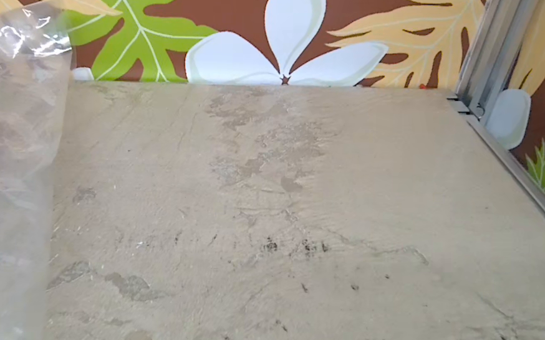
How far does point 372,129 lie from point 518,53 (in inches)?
8.18

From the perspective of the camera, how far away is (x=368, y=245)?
28.8 centimetres

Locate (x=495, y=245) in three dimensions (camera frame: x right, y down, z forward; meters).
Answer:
(0.149, 0.049, 0.301)

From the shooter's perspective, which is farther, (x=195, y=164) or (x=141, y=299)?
(x=195, y=164)

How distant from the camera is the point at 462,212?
325mm

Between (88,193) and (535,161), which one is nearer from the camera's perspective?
(88,193)

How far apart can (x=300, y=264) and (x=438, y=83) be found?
357mm

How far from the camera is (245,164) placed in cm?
34.6

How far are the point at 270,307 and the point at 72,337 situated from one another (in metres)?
0.109

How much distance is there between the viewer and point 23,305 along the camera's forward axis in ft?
0.722

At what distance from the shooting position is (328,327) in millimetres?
235

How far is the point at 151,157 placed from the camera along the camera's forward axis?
34.1 cm

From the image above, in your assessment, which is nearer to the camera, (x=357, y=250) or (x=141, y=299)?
(x=141, y=299)

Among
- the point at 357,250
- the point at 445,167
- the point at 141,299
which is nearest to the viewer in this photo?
the point at 141,299

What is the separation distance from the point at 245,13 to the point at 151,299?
324mm

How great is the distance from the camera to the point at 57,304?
0.734ft

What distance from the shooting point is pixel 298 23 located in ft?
1.554

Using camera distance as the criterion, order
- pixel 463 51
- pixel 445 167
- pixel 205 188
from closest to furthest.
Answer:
pixel 205 188 < pixel 445 167 < pixel 463 51

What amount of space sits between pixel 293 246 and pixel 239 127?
145 millimetres

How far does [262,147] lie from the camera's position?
0.368 m

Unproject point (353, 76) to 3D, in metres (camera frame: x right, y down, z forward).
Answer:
(0.093, -0.103, 0.517)

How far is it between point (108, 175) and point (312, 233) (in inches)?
6.33

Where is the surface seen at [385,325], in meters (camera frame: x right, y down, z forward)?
(0.062, 0.082, 0.240)
